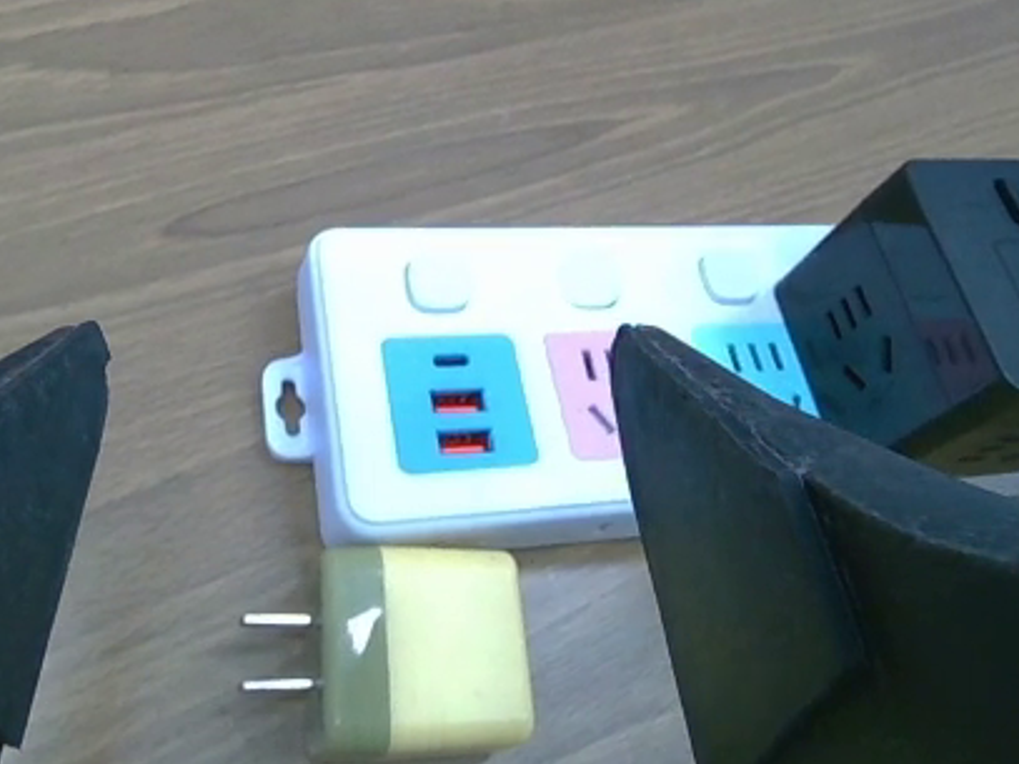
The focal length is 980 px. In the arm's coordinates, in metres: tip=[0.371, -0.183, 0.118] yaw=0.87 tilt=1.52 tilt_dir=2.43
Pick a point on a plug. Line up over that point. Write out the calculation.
Plug: at (421, 624)
Going straight down, the gripper lands at: (287, 557)
Error right in the image ~ 0.027 m
Error up in the image ~ -0.020 m
Image right, in the arm's axes = (cos(yaw), sin(yaw)) = (cos(0.87), sin(0.87)) = (0.645, 0.764)
Image up, in the arm's axes = (-sin(yaw), cos(yaw)) = (-0.764, 0.645)
Move = error right * image right + error up * image up = 0.027 * (0.645, 0.764) + (-0.020) * (-0.764, 0.645) = (0.033, 0.008) m
Target = tip + move = (0.371, -0.183) + (0.033, 0.008) = (0.404, -0.175) m
Distance to move = sqrt(0.033**2 + 0.008**2) = 0.034 m
Lined up to begin with (within 0.02 m)? 0.034 >= 0.02, so no
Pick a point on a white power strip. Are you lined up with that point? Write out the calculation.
White power strip: at (509, 311)
Going straight down, the gripper lands at: (287, 557)
Error right in the image ~ 0.049 m
Error up in the image ~ 0.054 m
Image right, in the arm's axes = (cos(yaw), sin(yaw)) = (cos(0.87), sin(0.87)) = (0.645, 0.764)
Image up, in the arm's axes = (-sin(yaw), cos(yaw)) = (-0.764, 0.645)
Move = error right * image right + error up * image up = 0.049 * (0.645, 0.764) + 0.054 * (-0.764, 0.645) = (-0.010, 0.072) m
Target = tip + move = (0.371, -0.183) + (-0.010, 0.072) = (0.361, -0.111) m
Distance to move = sqrt((-0.010)**2 + 0.072**2) = 0.073 m
Lined up (within 0.02 m)? 0.073 >= 0.02, so no
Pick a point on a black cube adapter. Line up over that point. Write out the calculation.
Black cube adapter: at (987, 316)
Going straight down, the gripper lands at: (287, 557)
Error right in the image ~ 0.134 m
Error up in the image ~ 0.029 m
Image right, in the arm's axes = (cos(yaw), sin(yaw)) = (cos(0.87), sin(0.87)) = (0.645, 0.764)
Image up, in the arm's axes = (-sin(yaw), cos(yaw)) = (-0.764, 0.645)
Move = error right * image right + error up * image up = 0.134 * (0.645, 0.764) + 0.029 * (-0.764, 0.645) = (0.064, 0.121) m
Target = tip + move = (0.371, -0.183) + (0.064, 0.121) = (0.435, -0.062) m
Distance to move = sqrt(0.064**2 + 0.121**2) = 0.137 m
Lined up to begin with (within 0.02 m)? 0.137 >= 0.02, so no
